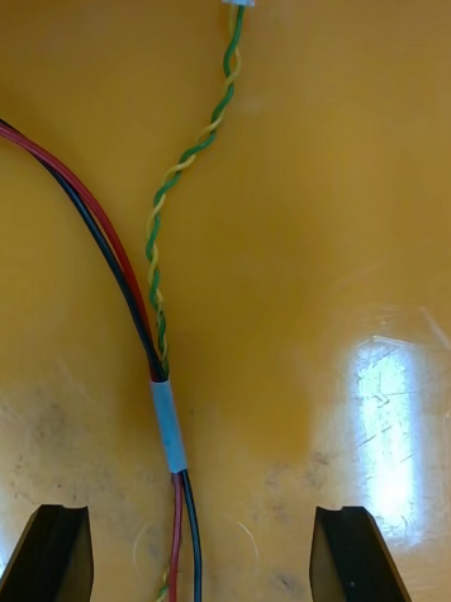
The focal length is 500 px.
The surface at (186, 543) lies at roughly 12.7 cm from the camera.
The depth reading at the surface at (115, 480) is 12.1 cm.
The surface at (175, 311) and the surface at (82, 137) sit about 4.0 cm from each other.
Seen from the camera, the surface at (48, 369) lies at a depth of 11.2 cm.
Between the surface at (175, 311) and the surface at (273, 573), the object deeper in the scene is the surface at (273, 573).
